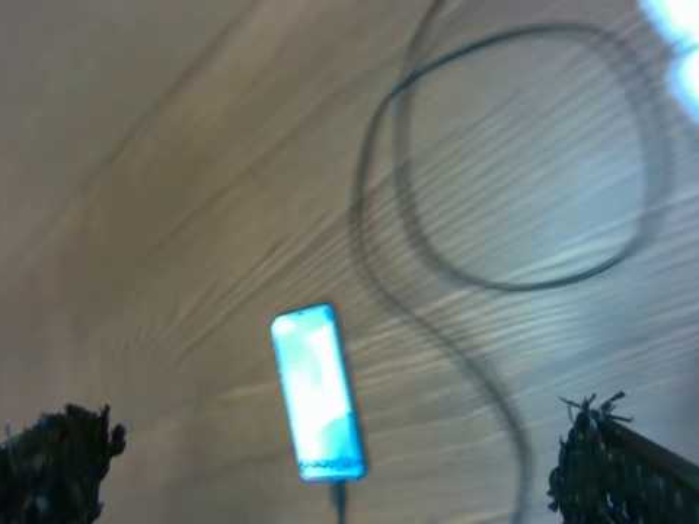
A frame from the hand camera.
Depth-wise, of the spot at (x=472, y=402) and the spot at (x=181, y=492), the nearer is the spot at (x=472, y=402).
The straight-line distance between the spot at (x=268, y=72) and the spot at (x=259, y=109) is 4.0 cm.
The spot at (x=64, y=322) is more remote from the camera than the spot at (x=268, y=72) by 23.6 cm.
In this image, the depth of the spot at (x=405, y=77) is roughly 40.8 cm.
